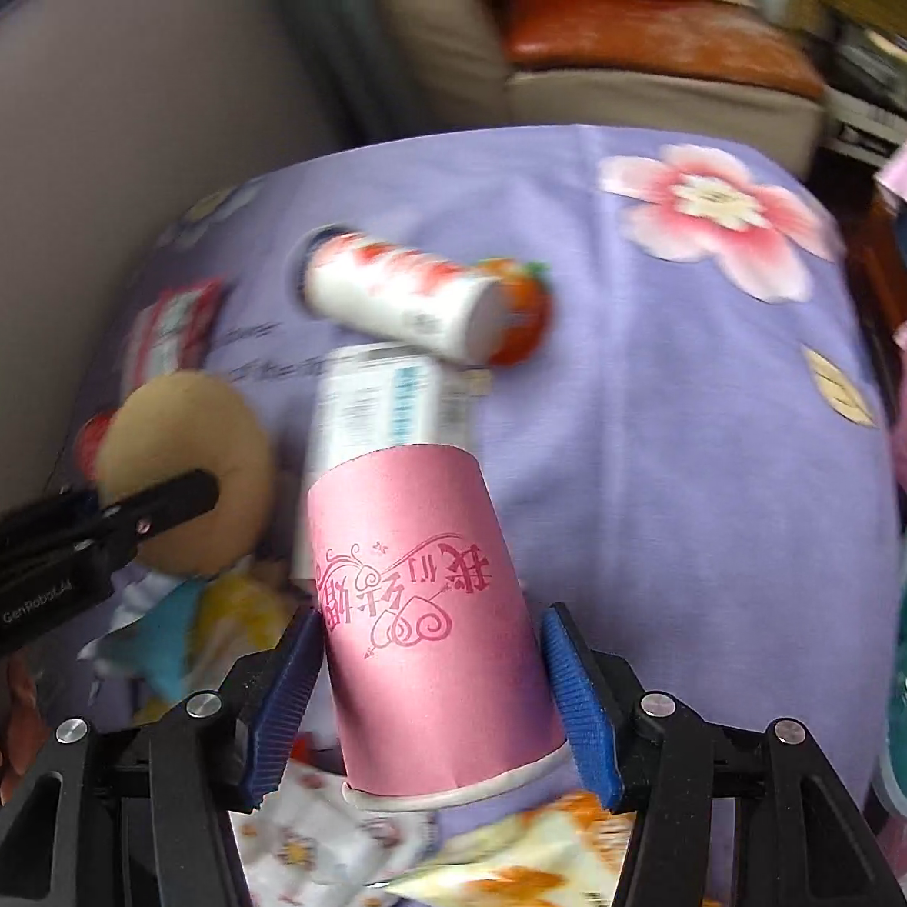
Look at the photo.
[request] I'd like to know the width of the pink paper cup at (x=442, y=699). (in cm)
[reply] about 4.8 centimeters
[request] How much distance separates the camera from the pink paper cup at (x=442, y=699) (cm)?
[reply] about 9.3 centimeters
